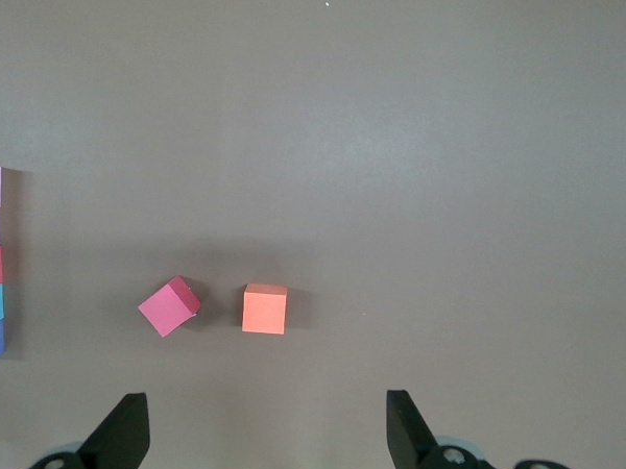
Q1. How much distance separates the camera from the orange cube?
A1. 587mm.

Q2. To get my fingers lined up with the orange cube, which way and how far do I move sideways?
A2. 27mm to the left.

